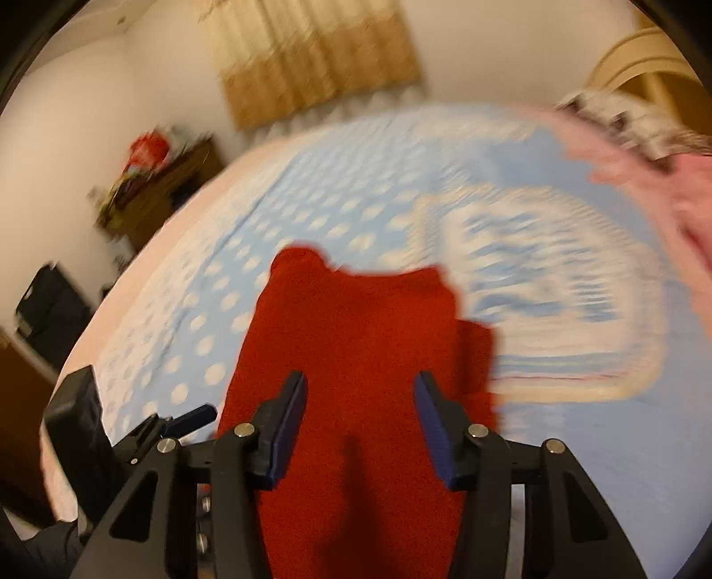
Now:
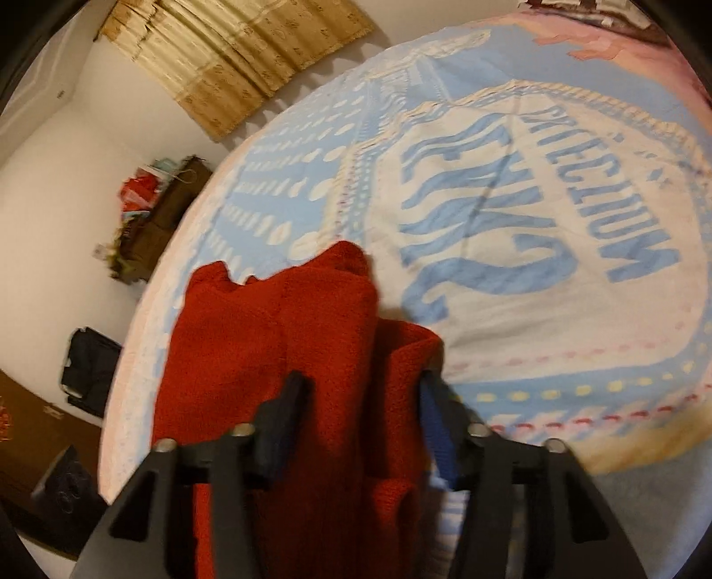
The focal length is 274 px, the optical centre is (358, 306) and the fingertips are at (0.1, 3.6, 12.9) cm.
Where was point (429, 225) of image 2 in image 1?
[485, 273]
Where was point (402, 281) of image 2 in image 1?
[470, 301]
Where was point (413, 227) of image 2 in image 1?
[475, 271]
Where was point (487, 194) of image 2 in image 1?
[520, 264]
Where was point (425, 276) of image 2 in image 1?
[483, 301]
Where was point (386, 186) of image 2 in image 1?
[455, 238]
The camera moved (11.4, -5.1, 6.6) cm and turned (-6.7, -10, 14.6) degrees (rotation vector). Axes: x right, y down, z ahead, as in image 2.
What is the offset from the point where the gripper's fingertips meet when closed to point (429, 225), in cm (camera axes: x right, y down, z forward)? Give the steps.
Same point in image 1: (485, 273)
Lens distortion: too large to triangulate
Depth ≈ 15.3 cm
Right of the camera ≈ 4.2 cm
Down from the camera ≈ -4.8 cm
From the fingertips = (right, down, depth) − fingertips = (4.2, -4.8, 15.3) − (0.1, 3.6, 12.9) = (4.1, -8.4, 2.4) cm
Is that point where the fingertips would close? no
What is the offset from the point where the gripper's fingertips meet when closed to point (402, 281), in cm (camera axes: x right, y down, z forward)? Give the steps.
Same point in image 1: (470, 301)
Lens distortion: too large to triangulate
Depth ≈ 14.6 cm
Right of the camera = (x − centre x) × depth ÷ focal length = (402 − 358) × 14.6 ÷ 274 = 2.3 cm
Down from the camera = (y − centre y) × depth ÷ focal length = (281 − 306) × 14.6 ÷ 274 = -1.3 cm
From the fingertips = (right, down, depth) − fingertips = (2.3, -1.3, 14.6) − (0.1, 3.6, 12.9) = (2.2, -4.9, 1.7) cm
Is that point where the fingertips would close? no
